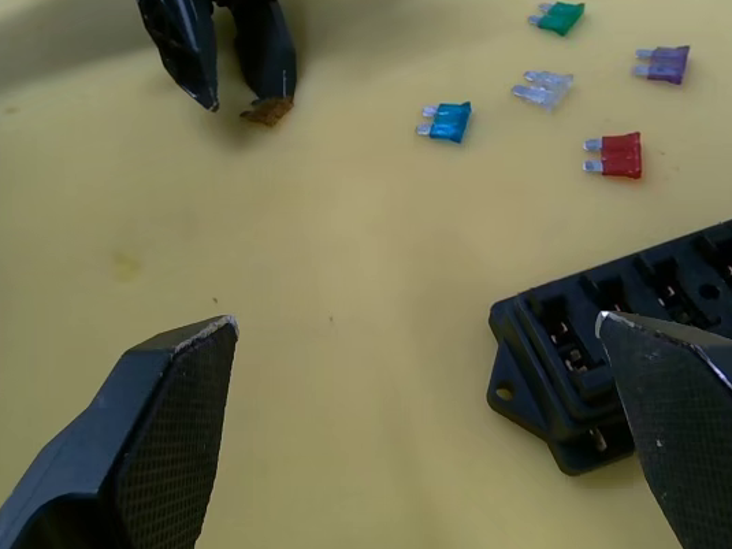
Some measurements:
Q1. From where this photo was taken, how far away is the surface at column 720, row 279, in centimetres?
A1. 13.9 centimetres

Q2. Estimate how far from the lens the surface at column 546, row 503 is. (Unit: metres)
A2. 0.135 metres

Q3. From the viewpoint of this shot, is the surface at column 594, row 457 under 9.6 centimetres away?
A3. no

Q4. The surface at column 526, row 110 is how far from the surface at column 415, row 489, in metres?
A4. 0.152 metres

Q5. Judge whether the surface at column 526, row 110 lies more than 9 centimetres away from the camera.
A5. yes

